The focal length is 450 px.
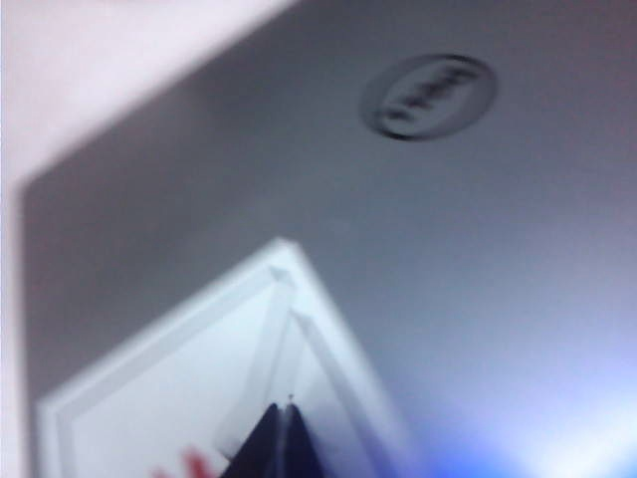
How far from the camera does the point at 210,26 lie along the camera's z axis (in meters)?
0.23

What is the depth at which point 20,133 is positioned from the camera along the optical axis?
0.758ft

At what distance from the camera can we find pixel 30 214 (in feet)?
0.72

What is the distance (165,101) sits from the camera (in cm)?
21.6

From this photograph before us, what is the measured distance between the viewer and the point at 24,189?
0.23 m

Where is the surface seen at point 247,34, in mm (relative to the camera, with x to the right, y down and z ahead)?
(-40, -103, 228)

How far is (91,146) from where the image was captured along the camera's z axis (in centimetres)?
21.7

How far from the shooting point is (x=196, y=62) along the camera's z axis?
232 mm

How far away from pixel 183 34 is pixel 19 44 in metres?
0.08

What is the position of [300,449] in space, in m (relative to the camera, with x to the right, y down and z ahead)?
(-0.005, 0.037, 0.081)

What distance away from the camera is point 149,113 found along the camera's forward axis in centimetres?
21.5

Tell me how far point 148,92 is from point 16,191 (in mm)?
84

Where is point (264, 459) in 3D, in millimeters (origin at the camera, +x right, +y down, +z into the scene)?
(-11, 39, 80)

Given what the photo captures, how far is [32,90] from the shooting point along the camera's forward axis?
0.758 ft
